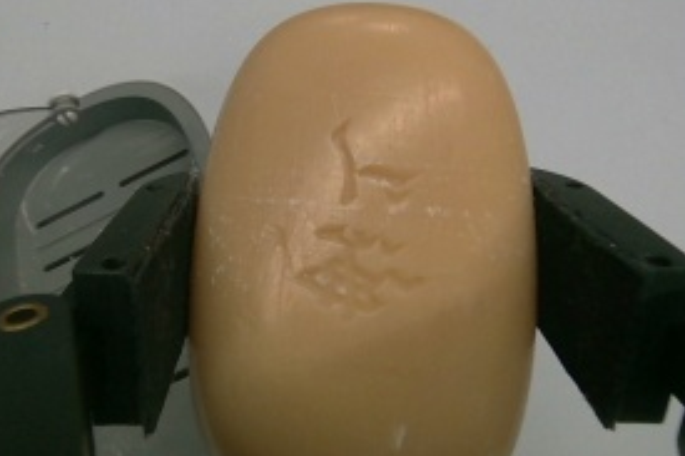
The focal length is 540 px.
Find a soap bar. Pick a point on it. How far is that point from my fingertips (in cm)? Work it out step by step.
Where the fingertips would meet: at (345, 213), depth ≈ 11.4 cm
Soap bar: at (362, 302), depth ≈ 7.6 cm
Forward = object depth - fingertip depth = 7.6 - 11.4 = -3.8 cm
Right of the fingertips ≈ -0.1 cm
Down from the fingertips ≈ 1.0 cm
Total distance = √(forward² + right² + down²) = √((-3.8)² + (-0.1)² + 1.0²) = 3.9 cm
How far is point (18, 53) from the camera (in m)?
0.25
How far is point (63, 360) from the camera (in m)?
0.06
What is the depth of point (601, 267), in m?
0.07
